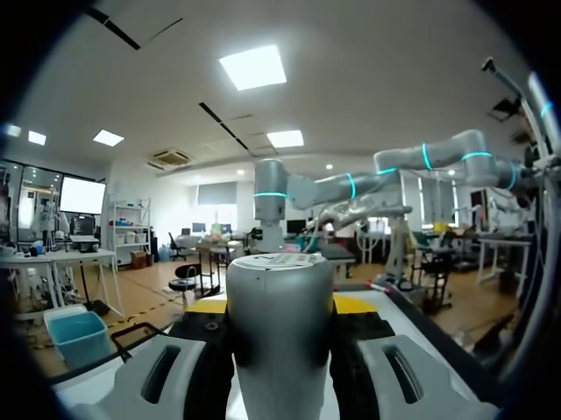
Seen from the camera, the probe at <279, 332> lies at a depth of 7 cm.
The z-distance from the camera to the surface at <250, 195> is 504 cm.
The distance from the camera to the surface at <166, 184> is 462 cm.
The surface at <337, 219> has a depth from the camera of 164 cm.
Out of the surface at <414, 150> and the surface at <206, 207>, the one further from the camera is the surface at <206, 207>.
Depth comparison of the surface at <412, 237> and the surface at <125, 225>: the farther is the surface at <125, 225>.
